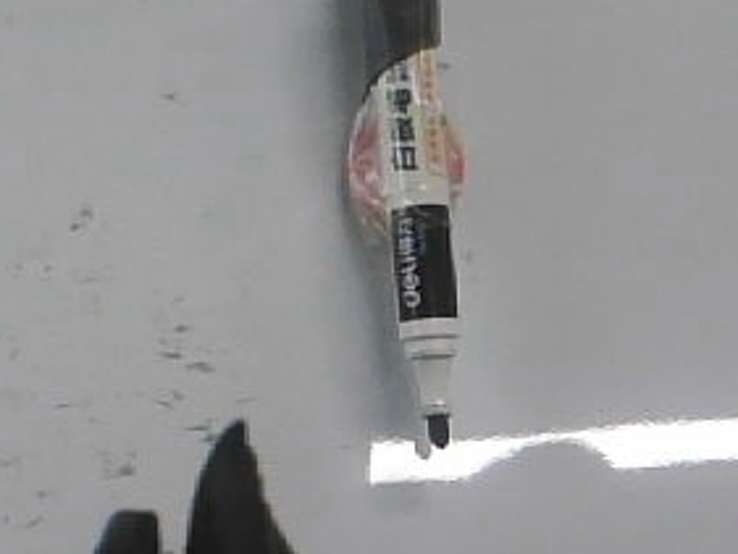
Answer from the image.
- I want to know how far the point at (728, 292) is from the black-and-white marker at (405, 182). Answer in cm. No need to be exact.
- 9 cm
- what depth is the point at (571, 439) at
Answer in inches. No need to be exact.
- 13 in
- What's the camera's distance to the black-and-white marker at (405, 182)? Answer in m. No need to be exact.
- 0.32 m
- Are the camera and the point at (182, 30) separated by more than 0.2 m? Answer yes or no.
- yes
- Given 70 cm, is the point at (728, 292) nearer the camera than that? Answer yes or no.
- yes
